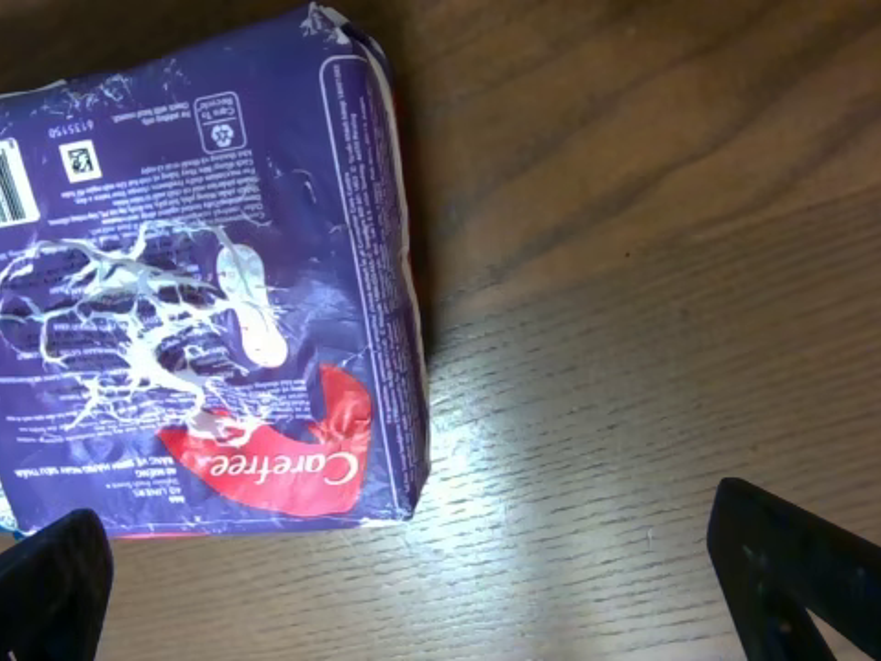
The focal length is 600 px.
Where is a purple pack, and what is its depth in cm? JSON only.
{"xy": [149, 210], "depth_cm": 13.2}
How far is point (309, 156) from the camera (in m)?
0.12
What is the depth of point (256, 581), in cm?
24.1
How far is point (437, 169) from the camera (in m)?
0.18
